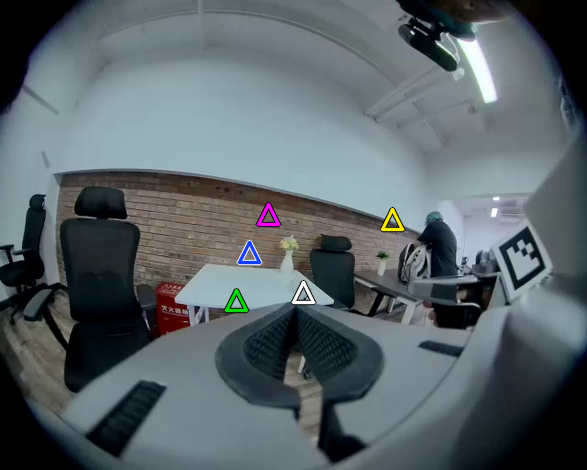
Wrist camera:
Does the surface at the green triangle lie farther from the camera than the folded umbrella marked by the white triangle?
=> no
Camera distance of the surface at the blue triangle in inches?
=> 45.1 inches
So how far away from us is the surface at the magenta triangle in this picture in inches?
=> 46.6 inches
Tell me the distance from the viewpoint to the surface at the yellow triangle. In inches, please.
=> 62.3 inches
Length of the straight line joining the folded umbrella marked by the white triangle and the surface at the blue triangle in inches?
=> 25.0 inches
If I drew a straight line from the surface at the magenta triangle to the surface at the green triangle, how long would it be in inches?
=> 30.1 inches
